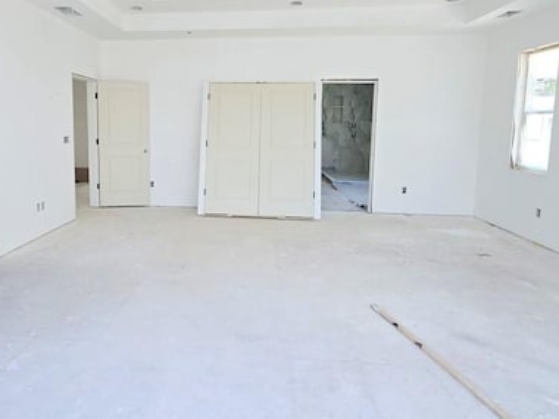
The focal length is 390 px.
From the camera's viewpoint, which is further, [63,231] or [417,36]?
[417,36]

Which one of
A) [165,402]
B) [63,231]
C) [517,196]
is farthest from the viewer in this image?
[517,196]

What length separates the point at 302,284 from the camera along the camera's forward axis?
3541 millimetres

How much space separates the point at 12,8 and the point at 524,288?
5.36 m

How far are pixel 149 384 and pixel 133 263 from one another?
5.90 feet

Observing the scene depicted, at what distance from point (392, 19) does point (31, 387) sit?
17.4 feet

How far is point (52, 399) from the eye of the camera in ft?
6.25

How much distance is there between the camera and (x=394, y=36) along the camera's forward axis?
18.7ft

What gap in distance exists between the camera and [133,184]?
5.89 metres

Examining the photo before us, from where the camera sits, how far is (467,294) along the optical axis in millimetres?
3575

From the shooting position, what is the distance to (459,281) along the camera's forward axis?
12.6ft

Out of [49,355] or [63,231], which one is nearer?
[49,355]

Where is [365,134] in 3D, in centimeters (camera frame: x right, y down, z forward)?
(218, -205, 1077)

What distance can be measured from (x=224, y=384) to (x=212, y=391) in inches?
3.2

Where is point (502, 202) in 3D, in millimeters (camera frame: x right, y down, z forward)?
(2785, -153, 5650)

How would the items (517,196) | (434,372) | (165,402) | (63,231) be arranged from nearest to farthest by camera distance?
(165,402)
(434,372)
(63,231)
(517,196)

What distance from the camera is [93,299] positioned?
293 cm

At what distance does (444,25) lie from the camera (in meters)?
5.18

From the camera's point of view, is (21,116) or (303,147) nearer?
(21,116)

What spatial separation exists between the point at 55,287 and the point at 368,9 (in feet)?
15.7

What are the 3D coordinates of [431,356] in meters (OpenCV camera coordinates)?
(0.85, 0.83, 2.61)

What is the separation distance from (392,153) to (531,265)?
2.31 m

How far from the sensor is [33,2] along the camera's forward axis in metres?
3.56
